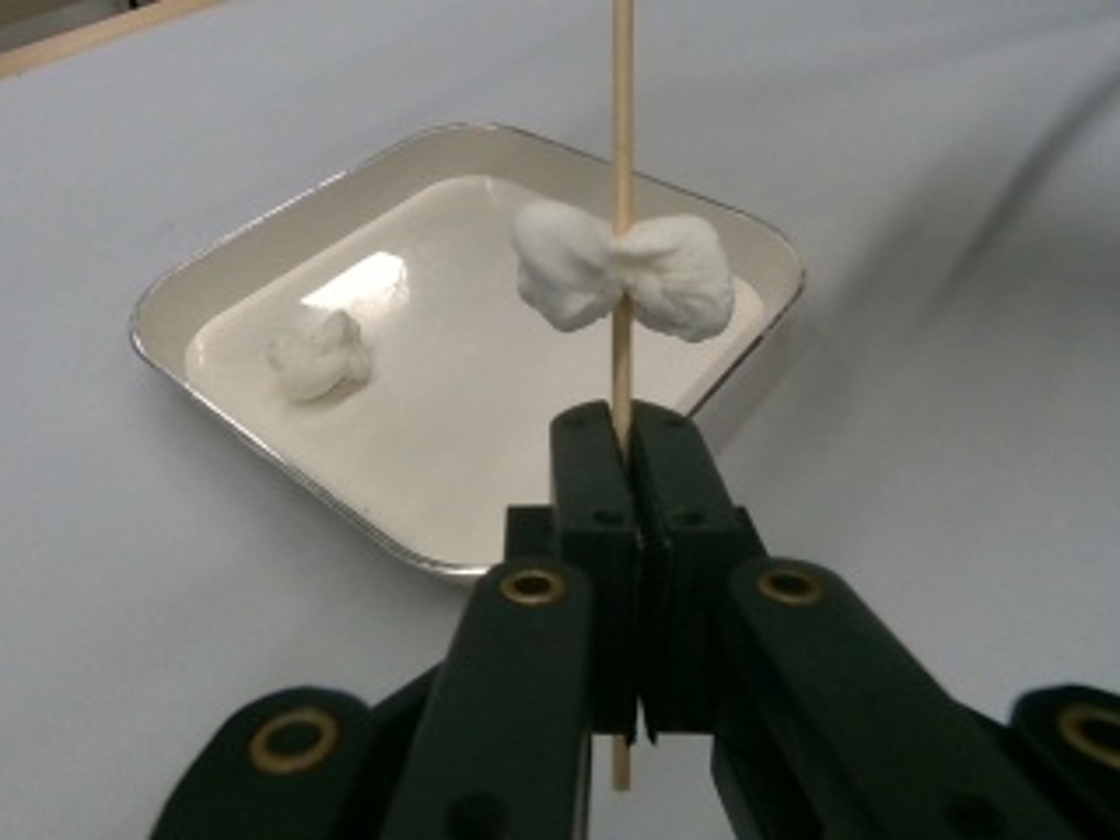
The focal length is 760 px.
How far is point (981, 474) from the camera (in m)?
0.187
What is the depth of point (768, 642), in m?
0.064
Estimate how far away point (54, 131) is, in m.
0.322
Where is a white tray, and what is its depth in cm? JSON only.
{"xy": [418, 449], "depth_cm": 19.5}
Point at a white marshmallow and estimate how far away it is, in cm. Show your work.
Location: (313, 355)
Edges: (270, 365), (359, 334)
Size in the image = √((359 - 270)² + (365 - 334)²) = 94 px
Physical size ≈ 2.5 cm
Depth = focal length · physical size / size in the image = 760 · 2.5 / 94 = 20.2 cm
